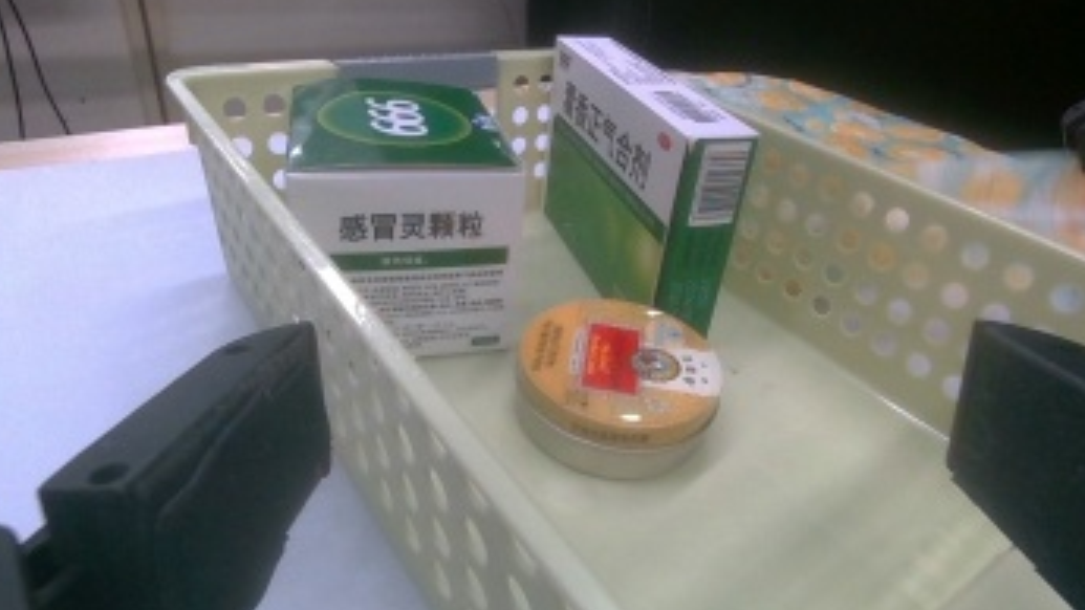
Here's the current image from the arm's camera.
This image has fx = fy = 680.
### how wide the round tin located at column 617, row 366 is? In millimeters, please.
That'd be about 65 millimeters.

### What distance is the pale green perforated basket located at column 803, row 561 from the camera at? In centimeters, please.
Somewhere near 20.1 centimeters.

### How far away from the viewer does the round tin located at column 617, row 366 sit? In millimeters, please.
The round tin located at column 617, row 366 sits about 227 millimeters away.

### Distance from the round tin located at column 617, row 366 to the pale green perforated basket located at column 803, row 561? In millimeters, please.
Somewhere around 81 millimeters.

